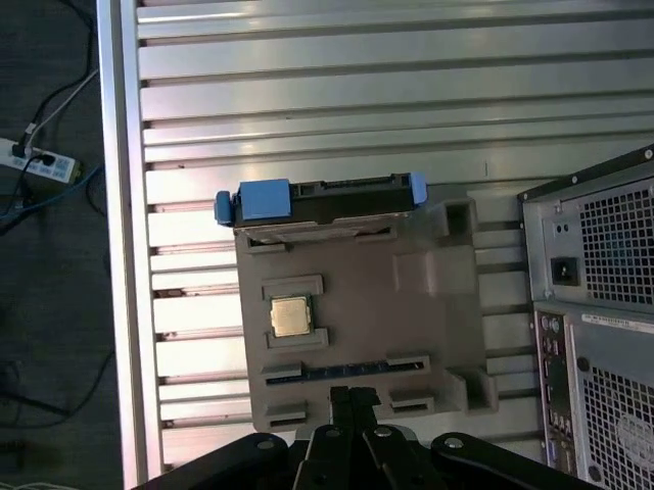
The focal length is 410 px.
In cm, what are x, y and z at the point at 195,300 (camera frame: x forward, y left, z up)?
(37.3, 12.0, -4.6)

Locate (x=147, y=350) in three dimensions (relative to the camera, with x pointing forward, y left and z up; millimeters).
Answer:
(370, 163, -92)

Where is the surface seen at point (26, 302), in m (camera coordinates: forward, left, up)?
(1.185, 0.886, -0.153)

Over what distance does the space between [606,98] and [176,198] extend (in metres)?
0.427

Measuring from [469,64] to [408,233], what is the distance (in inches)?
6.95

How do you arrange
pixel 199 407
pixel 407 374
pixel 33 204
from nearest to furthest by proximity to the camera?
pixel 407 374, pixel 199 407, pixel 33 204

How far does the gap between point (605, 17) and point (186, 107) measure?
41.8 cm

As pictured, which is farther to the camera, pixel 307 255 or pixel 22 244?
pixel 22 244

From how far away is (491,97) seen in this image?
0.388m

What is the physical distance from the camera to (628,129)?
0.391 meters

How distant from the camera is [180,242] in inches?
14.79

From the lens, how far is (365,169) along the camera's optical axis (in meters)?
0.382

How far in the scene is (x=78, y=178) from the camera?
1.208 metres

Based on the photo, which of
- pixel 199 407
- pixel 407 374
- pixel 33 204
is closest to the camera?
pixel 407 374

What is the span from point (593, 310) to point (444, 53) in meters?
0.266

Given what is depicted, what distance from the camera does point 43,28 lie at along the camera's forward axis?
4.029 feet

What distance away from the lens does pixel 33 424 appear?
117.2cm

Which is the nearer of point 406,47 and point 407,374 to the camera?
point 407,374

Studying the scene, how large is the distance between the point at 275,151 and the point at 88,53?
1.202m

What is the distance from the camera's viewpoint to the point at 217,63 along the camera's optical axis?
1.256 feet

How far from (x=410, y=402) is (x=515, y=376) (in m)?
0.112

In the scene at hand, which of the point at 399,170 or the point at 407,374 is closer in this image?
the point at 407,374

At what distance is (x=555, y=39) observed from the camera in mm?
392
